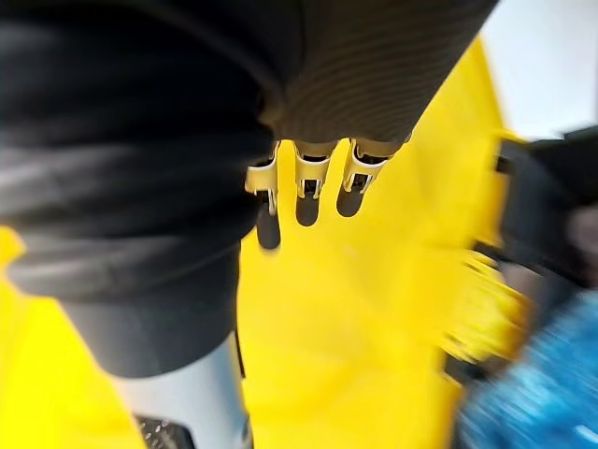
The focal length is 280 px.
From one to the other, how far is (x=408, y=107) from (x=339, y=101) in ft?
0.06

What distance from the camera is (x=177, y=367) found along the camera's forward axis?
6.2cm

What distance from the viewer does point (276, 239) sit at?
167 millimetres

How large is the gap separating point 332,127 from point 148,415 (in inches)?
3.29

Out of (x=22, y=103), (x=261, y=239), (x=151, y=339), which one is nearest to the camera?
(x=22, y=103)

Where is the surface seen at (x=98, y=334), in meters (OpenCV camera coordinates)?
(-0.038, 0.019, 0.056)

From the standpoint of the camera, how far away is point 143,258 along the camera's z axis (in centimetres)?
5.1

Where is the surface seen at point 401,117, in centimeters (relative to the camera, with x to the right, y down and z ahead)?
(3.0, -3.3, 7.7)

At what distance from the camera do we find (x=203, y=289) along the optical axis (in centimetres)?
6.1

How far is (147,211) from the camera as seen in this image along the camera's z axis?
49mm

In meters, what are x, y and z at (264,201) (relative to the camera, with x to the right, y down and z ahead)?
(-0.013, -0.018, 0.142)

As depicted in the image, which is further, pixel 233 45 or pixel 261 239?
pixel 261 239

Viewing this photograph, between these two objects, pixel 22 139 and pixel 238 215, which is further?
pixel 238 215

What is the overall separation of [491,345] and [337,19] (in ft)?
0.74

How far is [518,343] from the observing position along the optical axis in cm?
18.3

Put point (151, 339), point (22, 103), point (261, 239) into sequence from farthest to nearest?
point (261, 239) > point (151, 339) > point (22, 103)

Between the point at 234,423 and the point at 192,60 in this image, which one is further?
the point at 234,423

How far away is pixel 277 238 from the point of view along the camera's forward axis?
16.7cm

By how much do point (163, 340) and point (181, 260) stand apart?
1.9 centimetres

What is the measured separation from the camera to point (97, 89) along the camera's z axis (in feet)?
0.12

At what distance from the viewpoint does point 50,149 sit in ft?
0.13

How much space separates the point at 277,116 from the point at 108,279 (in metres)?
0.05
